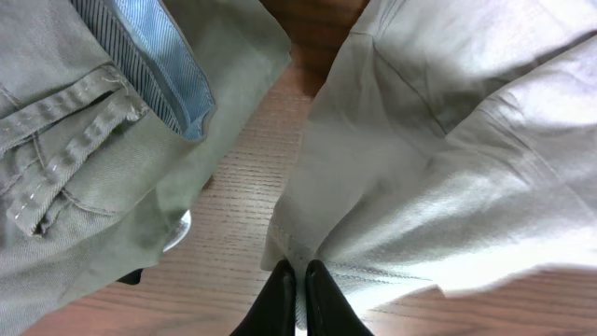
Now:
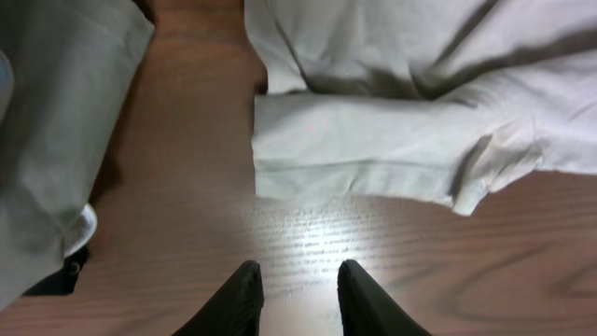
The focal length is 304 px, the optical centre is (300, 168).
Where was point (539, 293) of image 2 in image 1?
out of view
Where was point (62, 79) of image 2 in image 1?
[216, 96]
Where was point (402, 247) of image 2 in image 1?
[450, 308]
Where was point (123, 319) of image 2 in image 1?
[165, 316]
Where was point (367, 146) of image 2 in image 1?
[447, 209]
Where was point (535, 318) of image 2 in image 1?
out of view
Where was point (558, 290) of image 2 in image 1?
out of view
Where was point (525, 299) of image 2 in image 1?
out of view
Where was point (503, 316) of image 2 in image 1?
out of view
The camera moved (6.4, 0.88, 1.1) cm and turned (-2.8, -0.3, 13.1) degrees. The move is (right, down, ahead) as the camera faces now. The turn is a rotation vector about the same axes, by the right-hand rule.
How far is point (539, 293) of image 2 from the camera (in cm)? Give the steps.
Match in image 1: out of view, so can't triangulate
Depth: about 25.3 cm
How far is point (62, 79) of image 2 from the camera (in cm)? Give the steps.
Match in image 1: (216, 96)
Lens distortion: small
Without the rotation = (216, 96) rotated by (2.8, 0.3, -13.1) degrees = (201, 101)
Disparity in x = 201 - 62 = 139 px
Pixels from centre = 201 - 300 = -99 px
Depth = (focal length * move right - pixels from centre * move ahead) / disparity = (304 * 6.4 - (-99) * 1.1) / 139 = (1945.6 - (-108.9)) / 139 = 2054.5 / 139 = 14.8 cm
